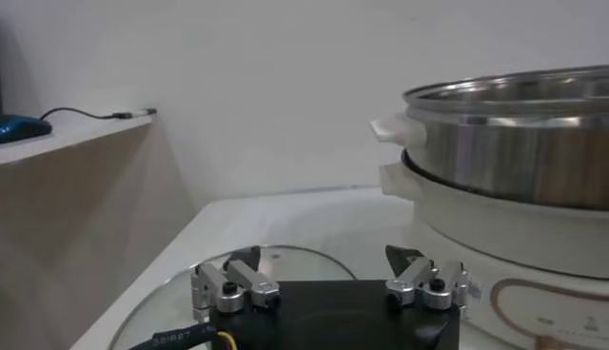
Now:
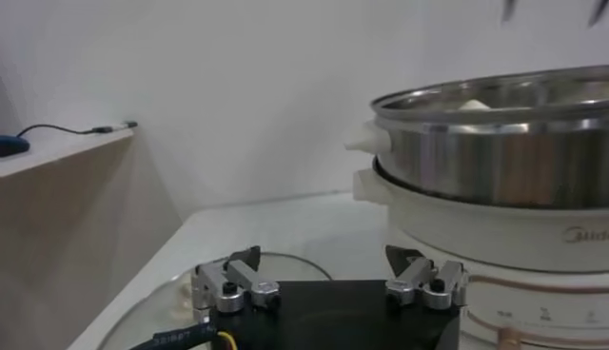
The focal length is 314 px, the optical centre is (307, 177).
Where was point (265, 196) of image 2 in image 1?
[281, 189]
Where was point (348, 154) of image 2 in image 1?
[367, 149]
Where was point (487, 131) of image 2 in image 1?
[532, 124]
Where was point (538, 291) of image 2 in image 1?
[582, 298]
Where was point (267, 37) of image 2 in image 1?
[290, 27]
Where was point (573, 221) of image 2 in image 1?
out of view
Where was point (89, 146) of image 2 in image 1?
[108, 132]
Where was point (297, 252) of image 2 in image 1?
[314, 246]
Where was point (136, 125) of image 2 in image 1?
[155, 112]
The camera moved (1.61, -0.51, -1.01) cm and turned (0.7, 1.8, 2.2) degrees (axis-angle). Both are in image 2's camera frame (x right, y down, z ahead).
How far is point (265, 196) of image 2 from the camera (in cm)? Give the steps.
Same point in image 1: (281, 189)
Lens distortion: small
With the camera's turn undone = (281, 189) rotated by (-0.7, -1.8, -2.2) degrees = (272, 194)
Disparity in x = 272 - 265 = 7 px, too small to triangulate
Depth ≈ 71.8 cm
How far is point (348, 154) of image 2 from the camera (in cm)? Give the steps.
Same point in image 1: (367, 149)
Lens distortion: small
With the camera's turn undone = (367, 149) rotated by (-0.7, -1.8, -2.2) degrees = (356, 151)
Disparity in x = 356 - 348 = 8 px, too small to triangulate
Depth ≈ 67.7 cm
